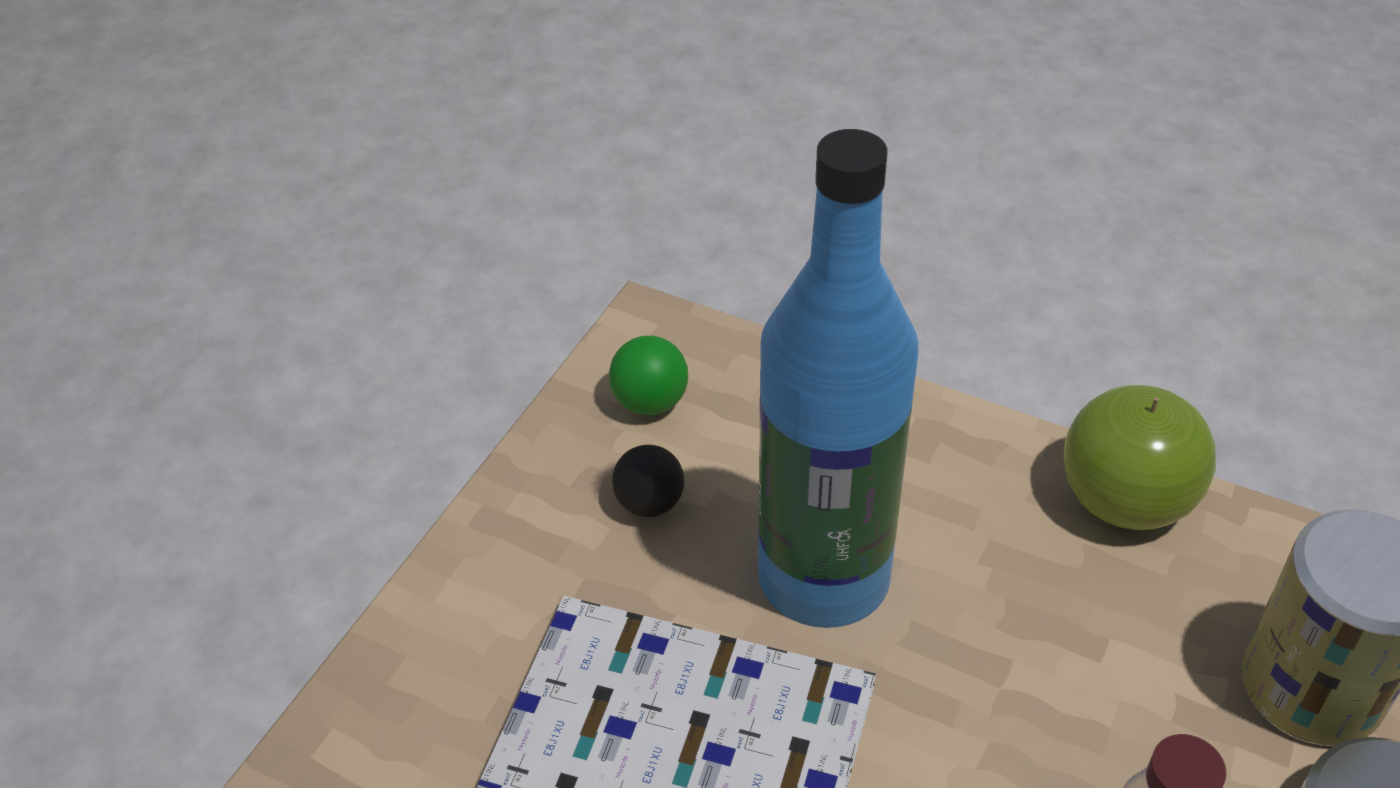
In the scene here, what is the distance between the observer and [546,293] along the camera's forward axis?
217.0 cm

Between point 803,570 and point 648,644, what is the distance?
95 mm

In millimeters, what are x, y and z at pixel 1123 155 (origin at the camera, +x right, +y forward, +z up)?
(689, 2365, 388)

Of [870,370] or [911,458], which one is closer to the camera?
[870,370]

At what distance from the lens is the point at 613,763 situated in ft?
2.44

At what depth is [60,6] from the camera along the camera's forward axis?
2748 millimetres

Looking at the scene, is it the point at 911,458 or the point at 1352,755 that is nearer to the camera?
the point at 1352,755

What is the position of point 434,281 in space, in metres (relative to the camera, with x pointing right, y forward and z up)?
(-0.401, 2.194, 0.170)

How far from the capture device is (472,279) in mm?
2195

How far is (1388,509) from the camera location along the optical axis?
1.86 m

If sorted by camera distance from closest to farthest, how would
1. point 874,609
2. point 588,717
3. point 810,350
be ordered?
1. point 810,350
2. point 588,717
3. point 874,609

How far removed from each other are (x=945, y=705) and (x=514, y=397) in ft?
4.33

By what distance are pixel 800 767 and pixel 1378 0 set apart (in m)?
2.44

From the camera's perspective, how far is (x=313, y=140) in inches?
96.17

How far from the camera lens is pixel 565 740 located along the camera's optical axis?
0.75 metres

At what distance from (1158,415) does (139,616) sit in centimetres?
138.4

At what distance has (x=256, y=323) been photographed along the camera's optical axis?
2.14 meters

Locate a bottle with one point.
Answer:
[835,404]
